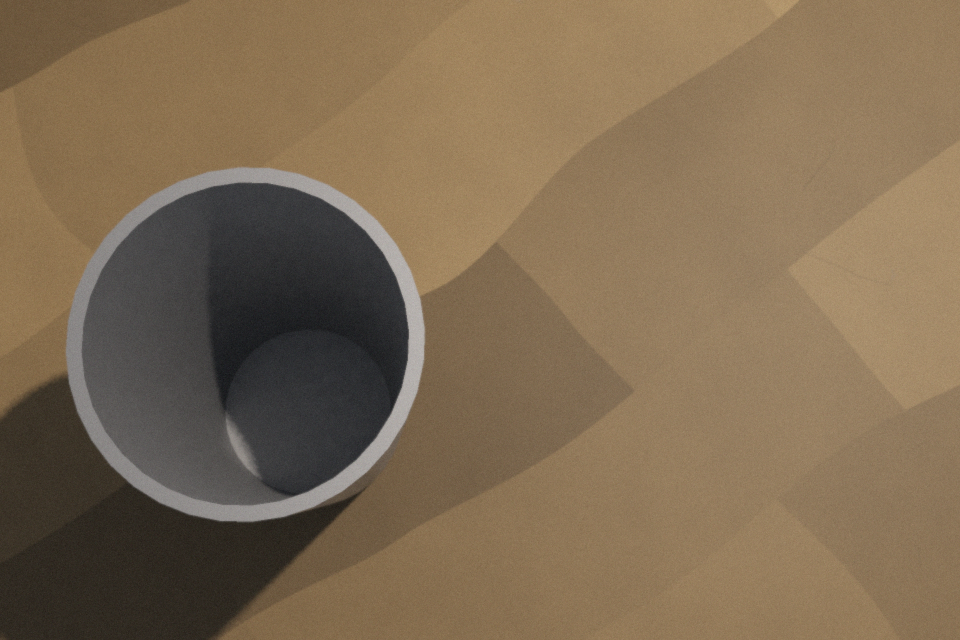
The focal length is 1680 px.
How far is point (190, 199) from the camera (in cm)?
32.8
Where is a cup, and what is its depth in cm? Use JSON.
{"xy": [246, 345], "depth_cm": 42.1}
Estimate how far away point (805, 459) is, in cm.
42.6
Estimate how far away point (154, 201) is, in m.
0.33
